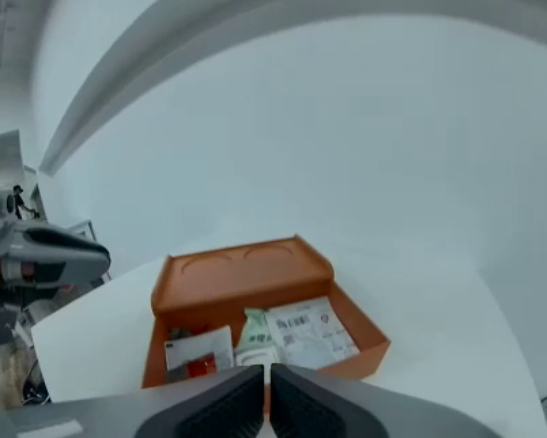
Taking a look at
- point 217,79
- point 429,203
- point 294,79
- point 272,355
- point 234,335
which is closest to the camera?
point 272,355

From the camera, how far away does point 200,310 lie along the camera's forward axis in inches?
9.17

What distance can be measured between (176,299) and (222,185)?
481 millimetres

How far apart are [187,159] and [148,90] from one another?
1.178 feet

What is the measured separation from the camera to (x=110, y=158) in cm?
99.5

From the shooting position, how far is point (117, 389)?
0.168 meters

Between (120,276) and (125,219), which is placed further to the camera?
(125,219)

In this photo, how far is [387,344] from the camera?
0.171 m

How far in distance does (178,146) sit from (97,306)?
58.3 centimetres

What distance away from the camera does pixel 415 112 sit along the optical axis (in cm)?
36.6

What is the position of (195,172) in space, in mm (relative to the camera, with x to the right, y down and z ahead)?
(-269, -170, 703)

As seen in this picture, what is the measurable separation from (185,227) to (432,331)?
0.850 meters

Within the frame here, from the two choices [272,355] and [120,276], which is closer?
[272,355]

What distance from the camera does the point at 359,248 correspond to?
1.646ft

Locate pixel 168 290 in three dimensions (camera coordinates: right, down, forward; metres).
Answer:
(-0.146, 0.093, 0.250)

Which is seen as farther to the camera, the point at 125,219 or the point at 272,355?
the point at 125,219

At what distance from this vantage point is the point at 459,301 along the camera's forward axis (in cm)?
28.0

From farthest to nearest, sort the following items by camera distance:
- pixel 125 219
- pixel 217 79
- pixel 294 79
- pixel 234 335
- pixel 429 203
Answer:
1. pixel 125 219
2. pixel 217 79
3. pixel 294 79
4. pixel 429 203
5. pixel 234 335

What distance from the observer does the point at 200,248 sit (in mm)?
595

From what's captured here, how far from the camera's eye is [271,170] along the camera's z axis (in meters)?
0.569

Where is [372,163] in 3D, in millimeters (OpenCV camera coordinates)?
(217, -129, 441)

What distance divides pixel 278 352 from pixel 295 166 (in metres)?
0.441

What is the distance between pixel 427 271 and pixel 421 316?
0.154 meters
